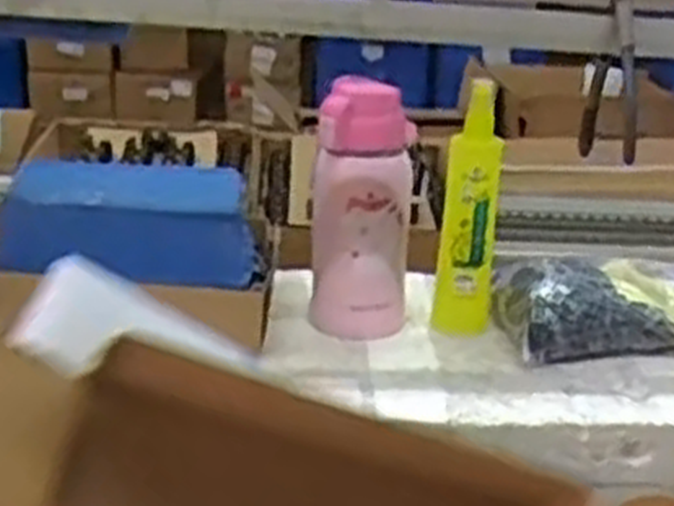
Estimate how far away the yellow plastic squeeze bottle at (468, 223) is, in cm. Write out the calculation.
Opposite edges: (484, 77), (457, 337)
True span ~ 21.4 cm
Apparent span = sqrt((484 - 457)**2 + (337 - 77)**2) = 261 px
Focal length ~ 1140 px
Depth = focal length * true span / apparent span = 1140 * 21.4 / 261 = 93.5 cm
